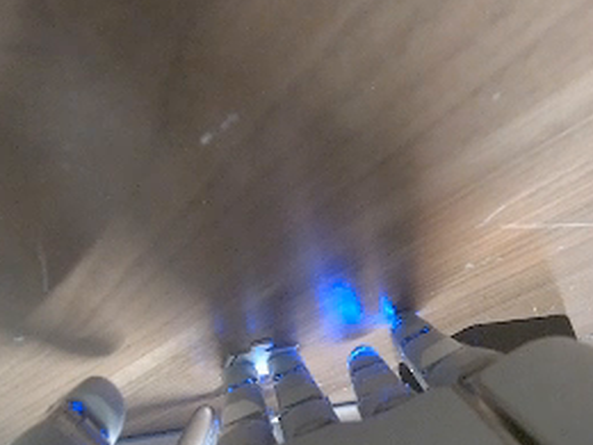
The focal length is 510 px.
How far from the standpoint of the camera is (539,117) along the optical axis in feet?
0.33

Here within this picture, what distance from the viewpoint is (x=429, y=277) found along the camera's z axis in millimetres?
171

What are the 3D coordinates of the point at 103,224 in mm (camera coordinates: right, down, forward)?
(-37, 1, 99)

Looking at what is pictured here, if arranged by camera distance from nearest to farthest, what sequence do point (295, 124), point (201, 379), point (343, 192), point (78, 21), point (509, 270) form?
point (78, 21)
point (295, 124)
point (343, 192)
point (509, 270)
point (201, 379)

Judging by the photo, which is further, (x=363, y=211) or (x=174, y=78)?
(x=363, y=211)

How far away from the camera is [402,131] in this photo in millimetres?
95

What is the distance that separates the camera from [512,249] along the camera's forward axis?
16.8 centimetres

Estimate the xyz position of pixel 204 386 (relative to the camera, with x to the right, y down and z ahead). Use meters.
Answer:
(-0.043, 0.071, 0.231)

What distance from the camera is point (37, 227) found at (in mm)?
94

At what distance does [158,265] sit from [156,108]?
50 mm

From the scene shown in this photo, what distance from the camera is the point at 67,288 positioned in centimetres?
11.7

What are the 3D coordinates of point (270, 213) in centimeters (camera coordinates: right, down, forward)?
(-0.5, -0.1, 10.9)

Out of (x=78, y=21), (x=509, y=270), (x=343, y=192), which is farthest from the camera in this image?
(x=509, y=270)

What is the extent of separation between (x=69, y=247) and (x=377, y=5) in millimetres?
72

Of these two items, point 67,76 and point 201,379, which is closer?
point 67,76

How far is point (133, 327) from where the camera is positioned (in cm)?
14.8

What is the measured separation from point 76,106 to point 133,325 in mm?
87

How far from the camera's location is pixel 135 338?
155 mm

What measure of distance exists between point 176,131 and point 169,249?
3.8 cm

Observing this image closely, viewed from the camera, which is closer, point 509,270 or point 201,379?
point 509,270

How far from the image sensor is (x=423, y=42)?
7.7cm

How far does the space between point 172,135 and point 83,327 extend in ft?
0.26

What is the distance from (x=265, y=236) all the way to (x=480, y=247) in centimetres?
7.6
